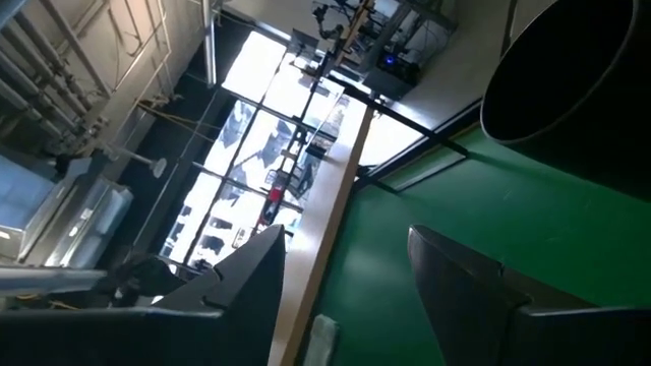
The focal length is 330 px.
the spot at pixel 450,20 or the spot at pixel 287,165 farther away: spot at pixel 287,165
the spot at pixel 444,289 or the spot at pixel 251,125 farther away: spot at pixel 251,125
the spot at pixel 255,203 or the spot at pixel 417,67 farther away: spot at pixel 255,203
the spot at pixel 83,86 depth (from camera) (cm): 356
